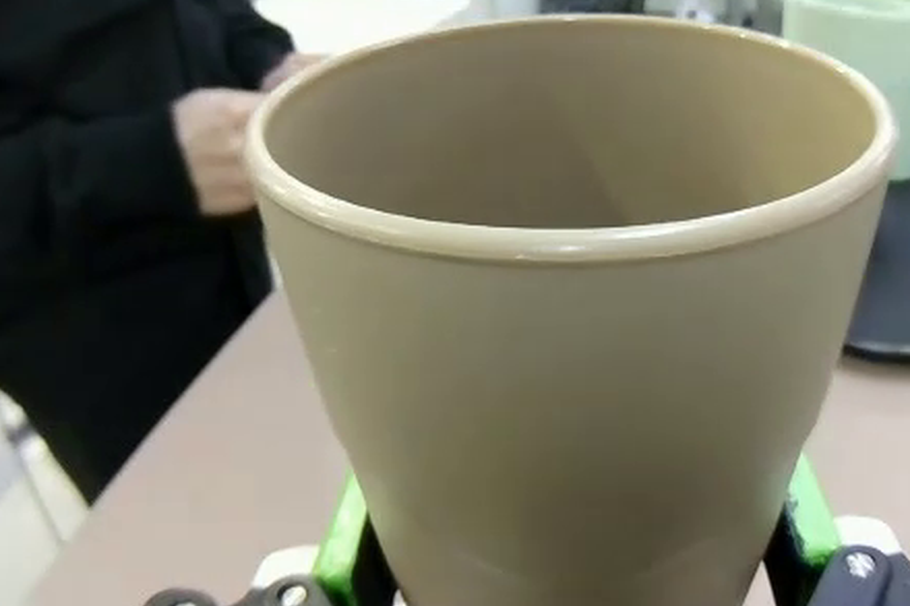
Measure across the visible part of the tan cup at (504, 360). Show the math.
Real size ≈ 5.8 cm
Endpoints: (311, 360), (834, 360)
Size in the image = 834 - 311 = 523 px
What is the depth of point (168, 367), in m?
0.535
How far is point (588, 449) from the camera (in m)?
0.070
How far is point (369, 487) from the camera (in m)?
0.089
